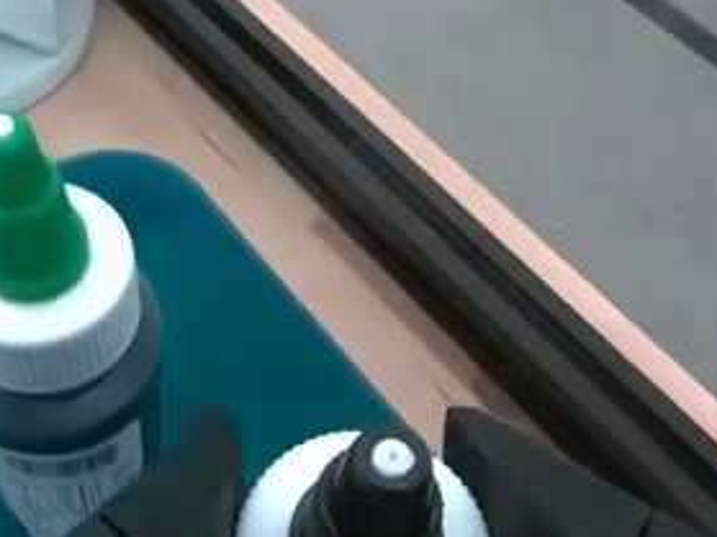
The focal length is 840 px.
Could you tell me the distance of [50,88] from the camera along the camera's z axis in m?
0.253

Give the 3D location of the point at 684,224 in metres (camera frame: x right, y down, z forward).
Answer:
(0.522, -0.069, 1.422)

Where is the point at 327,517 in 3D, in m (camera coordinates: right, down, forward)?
(-0.003, 0.023, 0.076)

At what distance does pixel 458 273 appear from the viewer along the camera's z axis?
0.768 feet

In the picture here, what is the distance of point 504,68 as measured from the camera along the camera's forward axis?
158.9 centimetres

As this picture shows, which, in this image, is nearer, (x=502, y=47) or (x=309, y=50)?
(x=309, y=50)

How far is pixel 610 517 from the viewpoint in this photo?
0.076 meters

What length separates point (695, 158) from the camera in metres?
1.524

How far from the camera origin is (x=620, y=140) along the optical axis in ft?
4.989

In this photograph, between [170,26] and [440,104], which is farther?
[440,104]

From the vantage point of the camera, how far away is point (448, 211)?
24.2cm

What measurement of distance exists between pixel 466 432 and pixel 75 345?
0.182 feet

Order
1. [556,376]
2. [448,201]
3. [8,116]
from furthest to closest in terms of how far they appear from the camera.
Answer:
[448,201] > [556,376] > [8,116]

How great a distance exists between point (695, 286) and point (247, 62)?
4.006ft

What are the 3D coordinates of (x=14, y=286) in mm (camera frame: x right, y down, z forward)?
(-47, 2, 109)

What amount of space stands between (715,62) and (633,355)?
164.6cm

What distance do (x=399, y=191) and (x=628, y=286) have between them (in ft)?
3.766

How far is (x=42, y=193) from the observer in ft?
0.336

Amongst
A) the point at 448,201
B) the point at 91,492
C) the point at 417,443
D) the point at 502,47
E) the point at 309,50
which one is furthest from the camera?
the point at 502,47

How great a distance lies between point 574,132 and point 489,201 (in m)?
1.319

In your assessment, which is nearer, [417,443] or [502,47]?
[417,443]

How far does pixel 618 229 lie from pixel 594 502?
1369 mm

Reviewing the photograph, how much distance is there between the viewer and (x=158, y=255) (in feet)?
0.595
